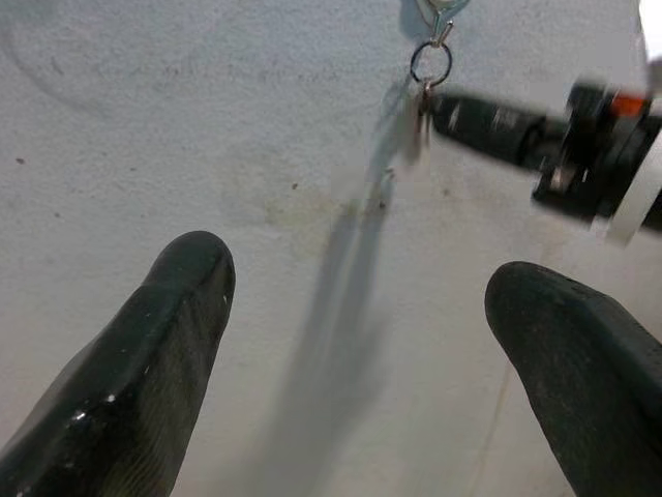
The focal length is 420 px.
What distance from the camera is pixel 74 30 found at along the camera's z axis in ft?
0.665

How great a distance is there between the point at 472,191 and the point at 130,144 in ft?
0.780

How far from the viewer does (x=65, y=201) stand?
9.31 inches

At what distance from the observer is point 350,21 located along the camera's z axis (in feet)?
0.787

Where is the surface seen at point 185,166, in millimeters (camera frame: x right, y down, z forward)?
(-91, -49, 248)

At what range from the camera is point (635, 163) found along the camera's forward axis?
0.552ft

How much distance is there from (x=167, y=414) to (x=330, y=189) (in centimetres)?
23.1

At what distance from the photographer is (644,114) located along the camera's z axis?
170 millimetres

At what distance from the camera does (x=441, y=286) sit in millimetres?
358

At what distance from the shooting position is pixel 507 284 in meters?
0.096

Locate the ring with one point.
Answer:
(431, 62)

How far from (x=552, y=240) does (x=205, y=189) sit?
0.300m

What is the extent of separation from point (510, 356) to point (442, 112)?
0.185 meters

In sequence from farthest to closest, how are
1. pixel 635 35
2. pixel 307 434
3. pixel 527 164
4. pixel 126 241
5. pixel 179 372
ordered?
pixel 307 434, pixel 635 35, pixel 126 241, pixel 527 164, pixel 179 372

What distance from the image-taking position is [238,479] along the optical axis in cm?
38.9

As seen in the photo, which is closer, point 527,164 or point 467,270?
point 527,164

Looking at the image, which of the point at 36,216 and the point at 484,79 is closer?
the point at 36,216

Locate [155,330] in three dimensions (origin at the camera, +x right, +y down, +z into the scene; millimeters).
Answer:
(-28, 13, 64)
